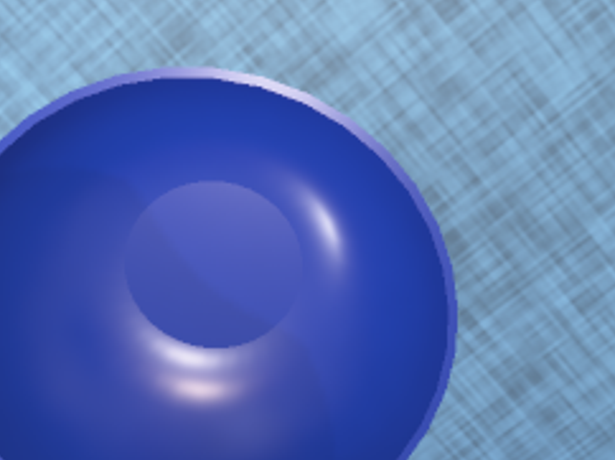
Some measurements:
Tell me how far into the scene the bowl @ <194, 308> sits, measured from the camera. 33.6 centimeters
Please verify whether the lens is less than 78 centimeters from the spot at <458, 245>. Yes
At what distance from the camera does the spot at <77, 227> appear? 31.8 centimeters
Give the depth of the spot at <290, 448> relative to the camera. 32.8 centimeters
